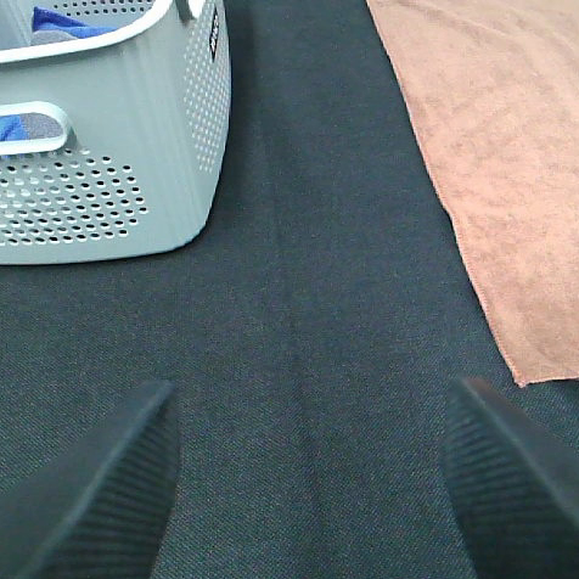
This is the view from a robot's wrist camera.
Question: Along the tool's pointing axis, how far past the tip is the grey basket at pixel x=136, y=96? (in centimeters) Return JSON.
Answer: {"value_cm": 26.0}

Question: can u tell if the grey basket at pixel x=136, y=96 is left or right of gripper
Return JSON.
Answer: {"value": "left"}

